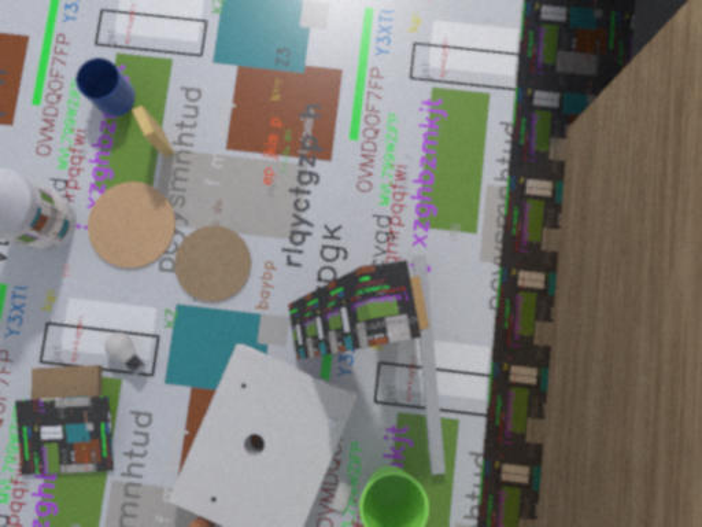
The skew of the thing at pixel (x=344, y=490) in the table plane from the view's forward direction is 23 deg.
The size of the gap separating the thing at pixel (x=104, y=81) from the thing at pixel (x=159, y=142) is 4.1 cm.
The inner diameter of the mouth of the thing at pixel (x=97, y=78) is 4.6 cm.
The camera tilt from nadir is 7 deg.
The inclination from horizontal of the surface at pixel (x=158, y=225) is 0 deg.
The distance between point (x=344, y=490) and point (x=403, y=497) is 6.4 cm.
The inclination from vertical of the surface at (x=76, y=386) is 90 deg.
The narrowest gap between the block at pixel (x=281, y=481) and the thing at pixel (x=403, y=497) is 4.3 cm.
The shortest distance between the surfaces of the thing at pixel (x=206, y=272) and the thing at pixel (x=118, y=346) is 7.8 cm.
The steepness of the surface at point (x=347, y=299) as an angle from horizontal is 70 deg.
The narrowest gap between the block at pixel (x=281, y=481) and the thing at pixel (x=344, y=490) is 1.8 cm.
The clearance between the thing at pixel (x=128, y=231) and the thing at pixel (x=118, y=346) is 7.4 cm.
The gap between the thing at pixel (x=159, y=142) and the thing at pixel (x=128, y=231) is 3.7 cm.
